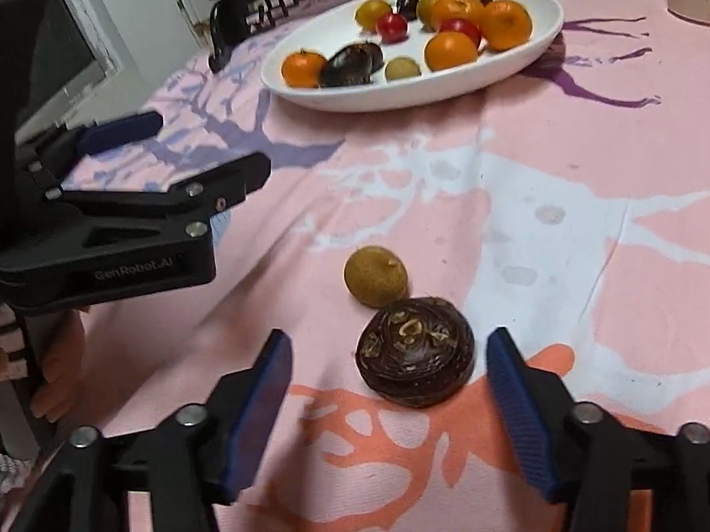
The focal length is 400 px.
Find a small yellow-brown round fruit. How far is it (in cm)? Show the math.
Location: (375, 275)
Opposite edges: (347, 289), (403, 263)
Span in the image = sqrt((403 - 347)^2 + (289 - 263)^2) = 62 px
True span ≈ 2.4 cm
Depth = focal length * true span / span in the image = 400 * 2.4 / 62 = 15.5 cm
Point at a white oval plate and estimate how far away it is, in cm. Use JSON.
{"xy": [526, 56], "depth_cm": 22.1}
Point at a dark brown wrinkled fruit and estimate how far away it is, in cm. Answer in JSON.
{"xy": [416, 362], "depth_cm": 12.2}
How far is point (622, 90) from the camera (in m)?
0.218
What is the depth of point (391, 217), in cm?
19.6
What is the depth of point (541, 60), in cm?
26.4
